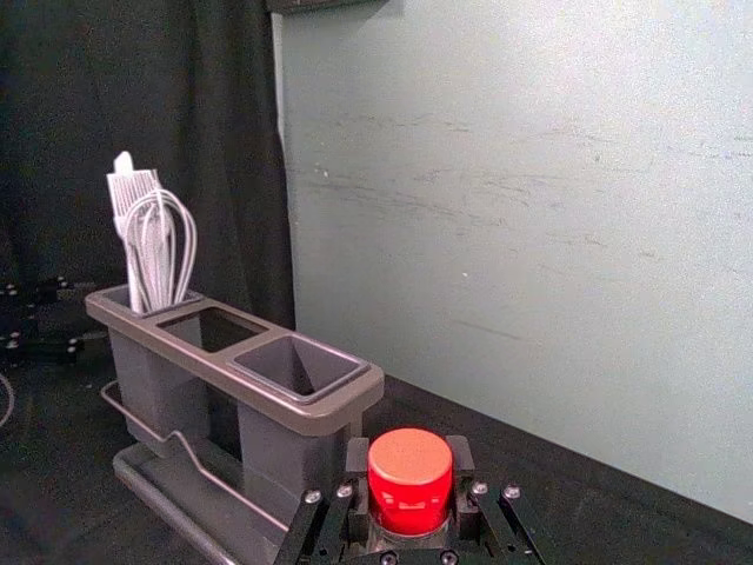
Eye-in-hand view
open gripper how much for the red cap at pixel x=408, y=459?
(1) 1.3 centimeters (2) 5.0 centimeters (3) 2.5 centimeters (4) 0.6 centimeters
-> 3
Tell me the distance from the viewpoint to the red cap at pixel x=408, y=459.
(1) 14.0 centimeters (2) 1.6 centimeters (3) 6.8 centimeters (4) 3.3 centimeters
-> 1
